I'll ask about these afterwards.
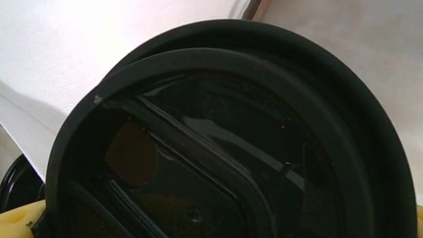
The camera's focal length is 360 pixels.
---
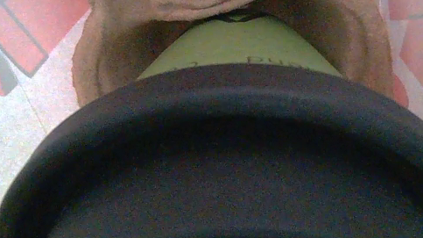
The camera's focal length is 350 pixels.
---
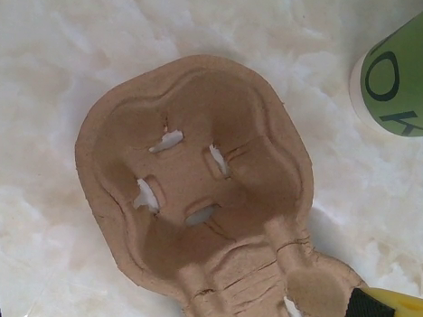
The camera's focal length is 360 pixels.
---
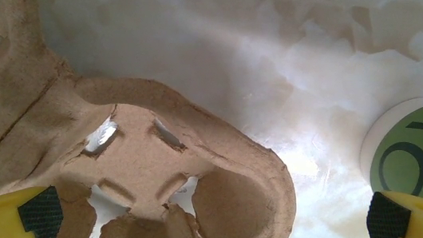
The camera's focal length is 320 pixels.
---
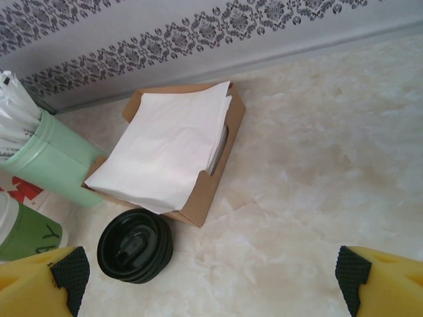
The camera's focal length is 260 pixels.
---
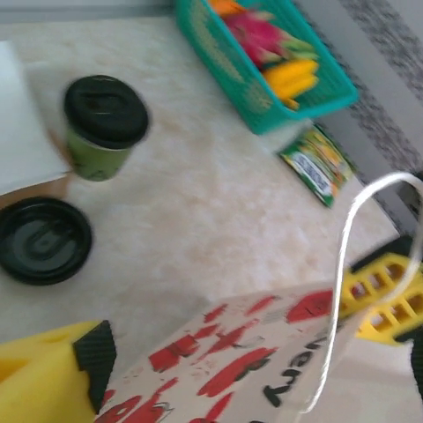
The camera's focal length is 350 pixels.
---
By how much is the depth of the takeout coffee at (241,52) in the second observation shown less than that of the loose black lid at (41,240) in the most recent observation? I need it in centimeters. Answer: 28.2cm
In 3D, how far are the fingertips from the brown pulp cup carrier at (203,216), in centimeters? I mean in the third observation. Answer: About 11.9cm
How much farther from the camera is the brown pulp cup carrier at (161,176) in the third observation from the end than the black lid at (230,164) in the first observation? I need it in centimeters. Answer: 8.0cm
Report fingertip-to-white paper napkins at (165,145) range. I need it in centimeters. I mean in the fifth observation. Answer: About 31.5cm
